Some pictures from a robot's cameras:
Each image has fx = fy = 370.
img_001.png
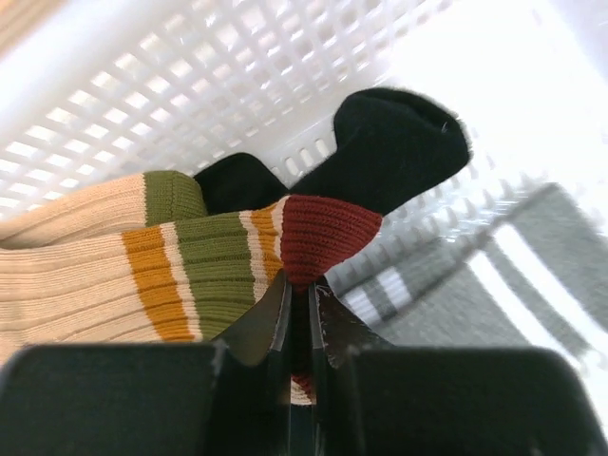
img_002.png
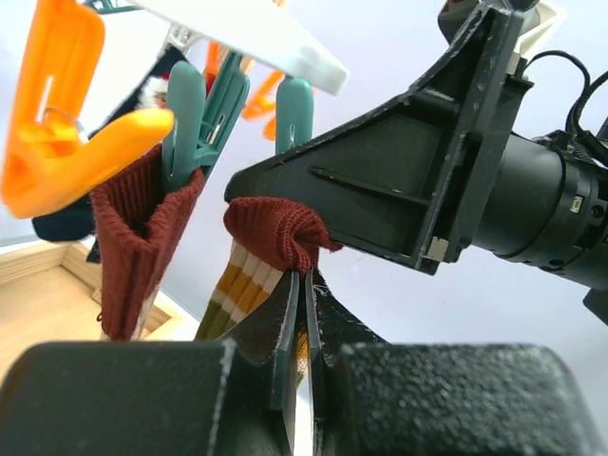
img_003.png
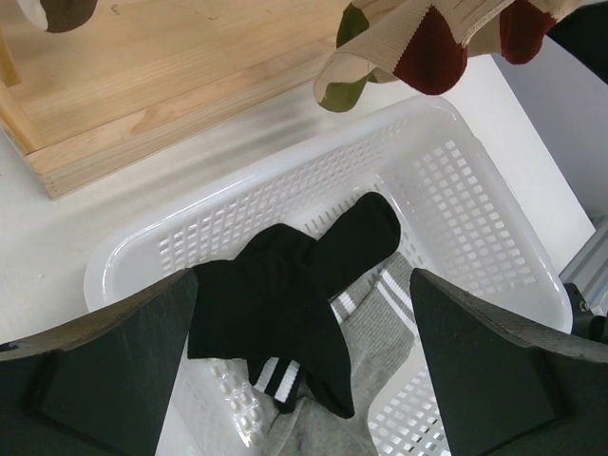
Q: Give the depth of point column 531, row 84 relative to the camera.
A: About 24.3 in.
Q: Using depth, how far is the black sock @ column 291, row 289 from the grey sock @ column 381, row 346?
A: About 4.3 in.
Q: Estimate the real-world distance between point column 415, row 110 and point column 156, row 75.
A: About 9.6 in.
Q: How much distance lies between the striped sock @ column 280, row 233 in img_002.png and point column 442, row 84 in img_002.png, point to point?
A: About 3.5 in.
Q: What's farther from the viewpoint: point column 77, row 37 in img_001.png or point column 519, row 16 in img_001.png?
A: Point column 519, row 16 in img_001.png.
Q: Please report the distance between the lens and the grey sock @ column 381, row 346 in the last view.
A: About 14.0 in.
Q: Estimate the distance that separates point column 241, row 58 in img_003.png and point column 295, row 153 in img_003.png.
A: About 7.4 in.
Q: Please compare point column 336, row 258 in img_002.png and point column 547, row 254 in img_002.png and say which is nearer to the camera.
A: Point column 547, row 254 in img_002.png.
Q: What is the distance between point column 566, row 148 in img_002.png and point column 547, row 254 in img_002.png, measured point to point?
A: About 1.8 in.
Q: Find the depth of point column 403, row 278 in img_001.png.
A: About 7.2 in.
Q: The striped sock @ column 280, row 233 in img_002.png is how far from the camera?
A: About 5.6 in.
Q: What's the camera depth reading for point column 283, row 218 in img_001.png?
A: About 5.5 in.
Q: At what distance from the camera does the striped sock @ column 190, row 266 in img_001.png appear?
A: About 6.6 in.
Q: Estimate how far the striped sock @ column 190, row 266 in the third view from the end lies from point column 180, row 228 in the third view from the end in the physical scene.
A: About 0.7 in.
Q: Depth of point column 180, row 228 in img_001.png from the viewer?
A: About 6.5 in.
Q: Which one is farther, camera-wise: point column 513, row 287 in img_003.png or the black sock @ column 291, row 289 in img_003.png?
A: Point column 513, row 287 in img_003.png.
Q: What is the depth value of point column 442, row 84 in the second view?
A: About 5.8 in.
